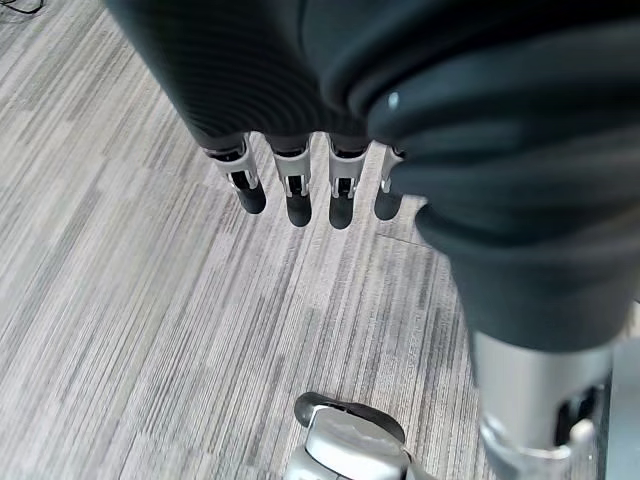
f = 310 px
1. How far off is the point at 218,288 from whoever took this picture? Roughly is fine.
61 cm
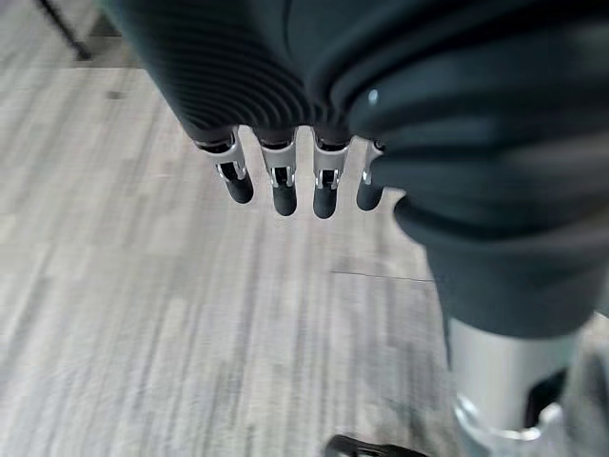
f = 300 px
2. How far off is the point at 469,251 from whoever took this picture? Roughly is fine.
6 cm
